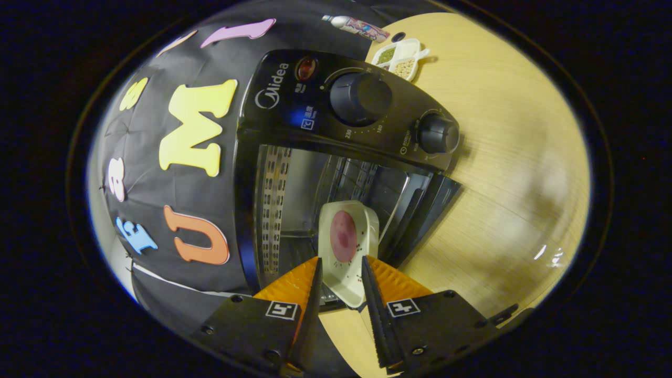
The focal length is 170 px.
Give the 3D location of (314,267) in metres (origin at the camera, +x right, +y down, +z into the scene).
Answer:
(-0.019, 0.067, 0.121)

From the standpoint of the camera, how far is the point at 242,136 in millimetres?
74

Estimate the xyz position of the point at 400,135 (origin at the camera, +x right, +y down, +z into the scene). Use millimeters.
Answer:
(45, -47, 108)

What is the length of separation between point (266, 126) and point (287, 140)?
0.015 meters

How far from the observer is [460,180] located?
14.7 centimetres

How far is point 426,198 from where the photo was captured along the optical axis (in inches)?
6.37

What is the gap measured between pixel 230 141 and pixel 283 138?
1.544ft

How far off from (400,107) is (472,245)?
0.519 feet

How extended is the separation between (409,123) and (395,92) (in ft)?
0.095

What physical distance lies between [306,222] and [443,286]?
0.397 metres

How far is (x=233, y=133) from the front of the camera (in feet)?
1.343

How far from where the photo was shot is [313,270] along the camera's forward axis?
0.378 ft

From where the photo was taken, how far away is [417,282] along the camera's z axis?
0.288 ft

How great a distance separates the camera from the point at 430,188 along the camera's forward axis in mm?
155

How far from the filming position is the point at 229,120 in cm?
38.6

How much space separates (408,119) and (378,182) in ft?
0.550

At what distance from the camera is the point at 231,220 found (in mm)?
520

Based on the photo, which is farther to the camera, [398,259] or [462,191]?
[398,259]

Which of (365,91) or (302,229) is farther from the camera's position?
(302,229)

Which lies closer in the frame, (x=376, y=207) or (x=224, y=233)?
(x=376, y=207)

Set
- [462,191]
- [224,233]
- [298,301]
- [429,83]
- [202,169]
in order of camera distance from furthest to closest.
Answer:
[224,233] > [202,169] > [429,83] > [462,191] > [298,301]

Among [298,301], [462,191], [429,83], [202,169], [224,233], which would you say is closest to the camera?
[298,301]

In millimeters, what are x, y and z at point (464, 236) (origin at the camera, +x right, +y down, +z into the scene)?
(131, 51, 131)
